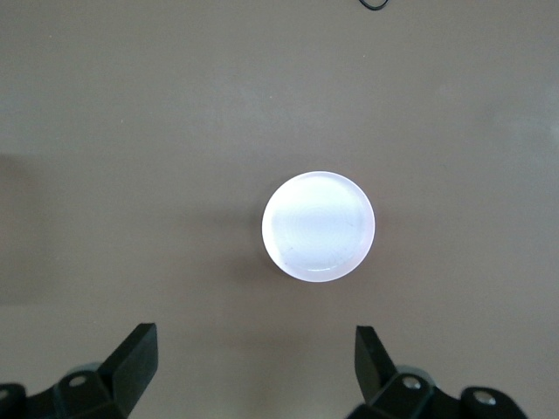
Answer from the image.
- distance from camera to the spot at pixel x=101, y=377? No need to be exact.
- 0.11 m or so.
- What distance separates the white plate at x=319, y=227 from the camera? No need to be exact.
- About 0.56 m from the camera.
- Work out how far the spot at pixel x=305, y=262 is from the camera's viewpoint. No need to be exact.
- 0.57 m or so.
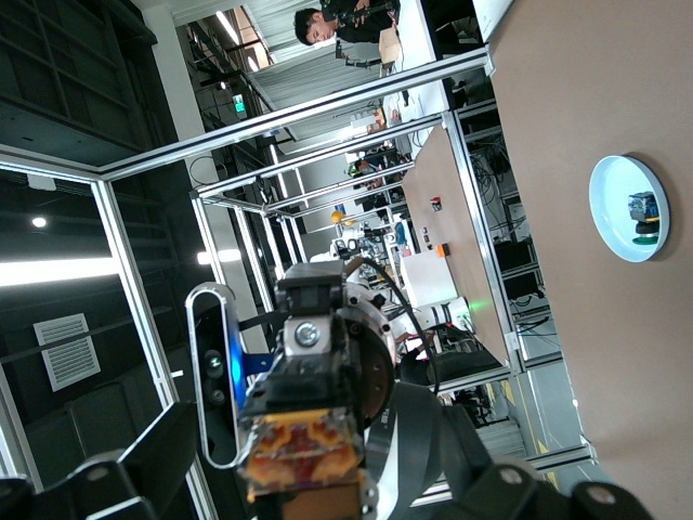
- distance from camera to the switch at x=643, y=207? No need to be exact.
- 0.64 m or so.
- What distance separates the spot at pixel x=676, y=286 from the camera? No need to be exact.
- About 0.65 m from the camera.
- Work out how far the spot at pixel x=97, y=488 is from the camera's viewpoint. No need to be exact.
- 0.10 m or so.
